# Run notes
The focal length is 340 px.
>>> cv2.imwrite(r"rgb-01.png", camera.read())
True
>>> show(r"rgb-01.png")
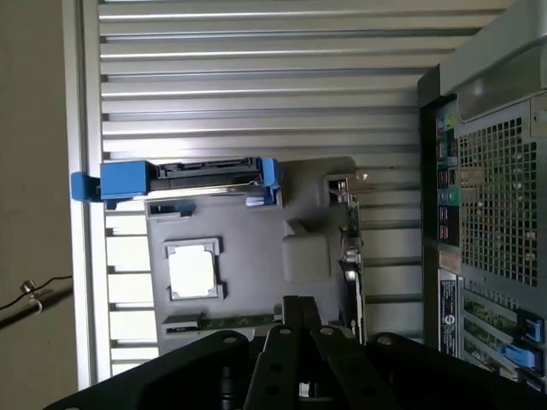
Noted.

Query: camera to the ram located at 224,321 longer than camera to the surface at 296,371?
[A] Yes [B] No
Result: A
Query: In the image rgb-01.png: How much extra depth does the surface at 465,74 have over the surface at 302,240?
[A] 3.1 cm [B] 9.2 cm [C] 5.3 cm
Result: C
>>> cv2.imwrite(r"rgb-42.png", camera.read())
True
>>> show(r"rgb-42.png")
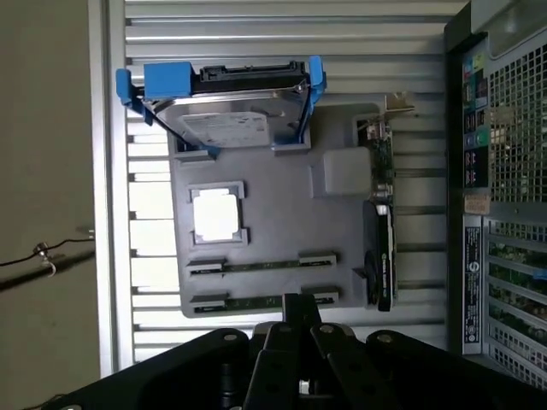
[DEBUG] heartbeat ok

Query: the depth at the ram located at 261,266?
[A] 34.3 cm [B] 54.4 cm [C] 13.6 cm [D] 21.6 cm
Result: A
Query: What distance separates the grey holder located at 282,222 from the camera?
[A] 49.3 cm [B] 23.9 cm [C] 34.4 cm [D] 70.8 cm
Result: C
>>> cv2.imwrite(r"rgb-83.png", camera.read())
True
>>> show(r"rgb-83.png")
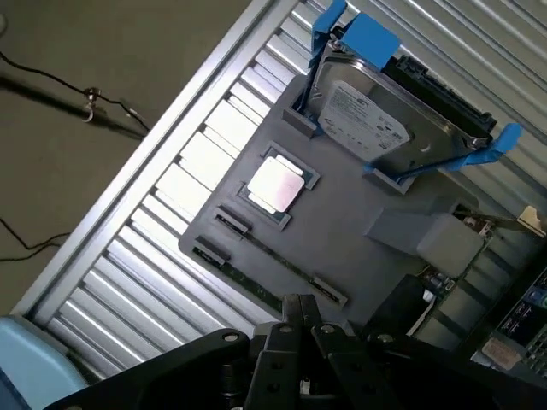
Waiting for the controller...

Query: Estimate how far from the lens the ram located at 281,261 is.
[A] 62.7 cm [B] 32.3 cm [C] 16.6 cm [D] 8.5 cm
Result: B
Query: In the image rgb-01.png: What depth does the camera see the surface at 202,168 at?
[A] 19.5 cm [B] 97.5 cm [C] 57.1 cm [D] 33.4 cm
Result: A
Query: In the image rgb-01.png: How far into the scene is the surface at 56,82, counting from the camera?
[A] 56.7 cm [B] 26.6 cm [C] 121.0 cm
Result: C
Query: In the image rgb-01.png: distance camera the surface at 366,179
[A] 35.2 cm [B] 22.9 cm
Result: B
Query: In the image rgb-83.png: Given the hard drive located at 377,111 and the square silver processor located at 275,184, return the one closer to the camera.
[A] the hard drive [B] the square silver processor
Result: A
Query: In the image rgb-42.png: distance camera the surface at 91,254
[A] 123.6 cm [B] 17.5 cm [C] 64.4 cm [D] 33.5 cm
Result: C
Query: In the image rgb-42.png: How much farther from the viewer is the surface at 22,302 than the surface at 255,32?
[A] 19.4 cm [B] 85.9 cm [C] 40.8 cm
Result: B
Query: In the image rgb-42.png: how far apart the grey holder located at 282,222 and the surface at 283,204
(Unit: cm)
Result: 1.8 cm
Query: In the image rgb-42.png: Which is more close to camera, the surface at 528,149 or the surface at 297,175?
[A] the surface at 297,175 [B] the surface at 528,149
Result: B
